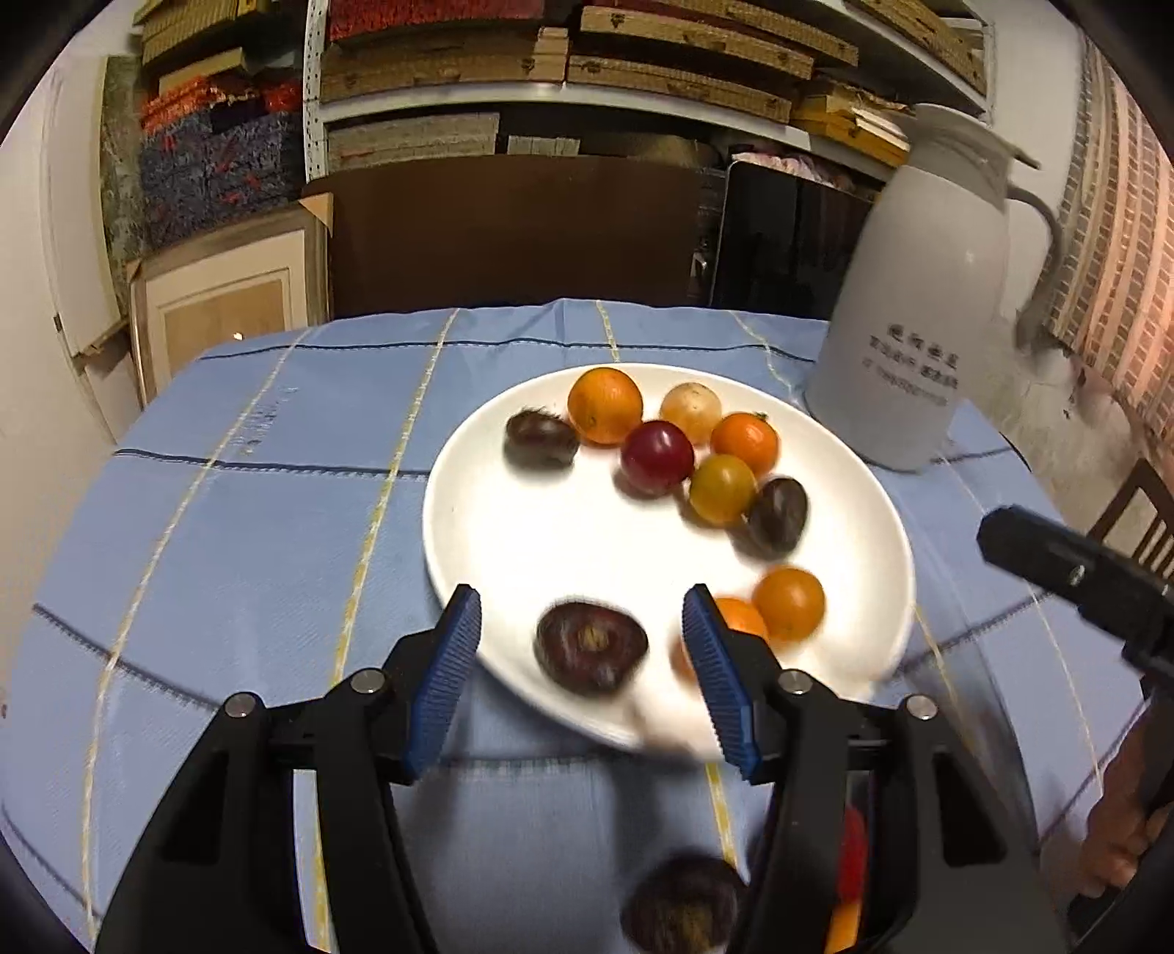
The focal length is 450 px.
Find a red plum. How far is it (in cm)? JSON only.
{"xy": [657, 457], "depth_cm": 23.5}
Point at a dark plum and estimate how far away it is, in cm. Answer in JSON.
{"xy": [591, 646], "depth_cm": 15.7}
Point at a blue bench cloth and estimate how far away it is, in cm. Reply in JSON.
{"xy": [243, 514], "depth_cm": 22.3}
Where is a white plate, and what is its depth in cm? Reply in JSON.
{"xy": [514, 544], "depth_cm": 22.3}
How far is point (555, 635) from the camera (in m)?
0.160
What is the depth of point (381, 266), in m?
0.844
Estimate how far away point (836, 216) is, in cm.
85.7
